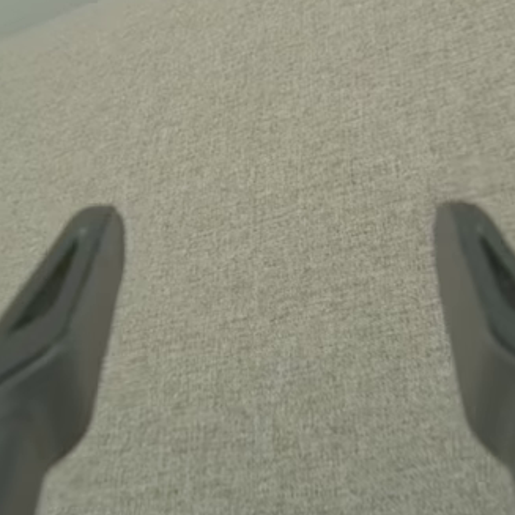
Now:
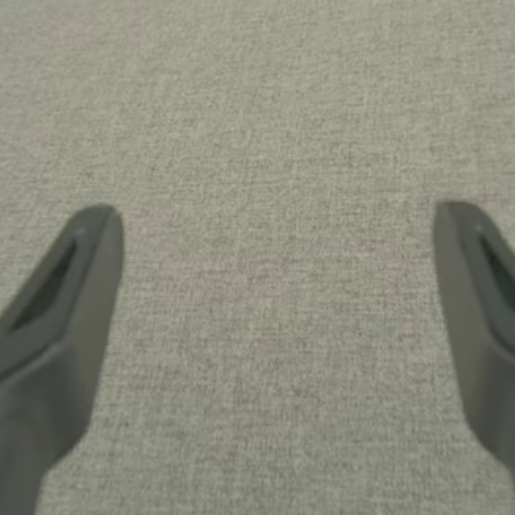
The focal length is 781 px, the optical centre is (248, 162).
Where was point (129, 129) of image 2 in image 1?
[141, 190]
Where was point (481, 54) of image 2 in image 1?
[469, 38]
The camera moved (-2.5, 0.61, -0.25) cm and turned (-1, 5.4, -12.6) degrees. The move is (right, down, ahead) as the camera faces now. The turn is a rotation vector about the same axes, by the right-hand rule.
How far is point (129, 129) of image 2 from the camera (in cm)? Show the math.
In image 1: (141, 190)
Lens distortion: small
Without the rotation = (141, 190) rotated by (1, -5.4, 12.6) degrees = (63, 144)
Parallax in x = 63 - 129 = -66 px
Pixels from centre = 63 - 248 = -185 px
Depth = (focal length * move right - pixels from centre * move ahead) / parallax = (781 * (-2.5) - (-185) * (-0.25)) / (-66) = (-1952.5 - 46.25) / (-66) = -1998.75 / (-66) = 30.3 cm
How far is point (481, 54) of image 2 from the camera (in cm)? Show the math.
In image 1: (469, 38)
Lens distortion: small
Without the rotation = (469, 38) rotated by (1, -5.4, 12.6) degrees = (415, 69)
Parallax in x = 415 - 481 = -66 px
Pixels from centre = 415 - 248 = 167 px
Depth = (focal length * move right - pixels from centre * move ahead) / parallax = (781 * (-2.5) - 167 * (-0.25)) / (-66) = (-1952.5 - (-41.75)) / (-66) = -1910.75 / (-66) = 29.0 cm
